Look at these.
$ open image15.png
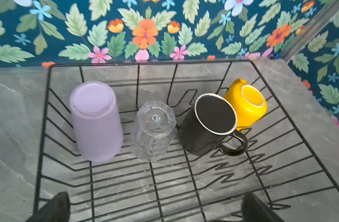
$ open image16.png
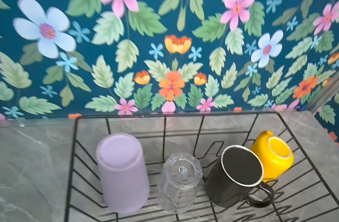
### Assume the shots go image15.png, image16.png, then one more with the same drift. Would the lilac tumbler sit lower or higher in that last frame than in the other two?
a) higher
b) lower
b) lower

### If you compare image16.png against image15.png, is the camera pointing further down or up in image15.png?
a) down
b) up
a) down

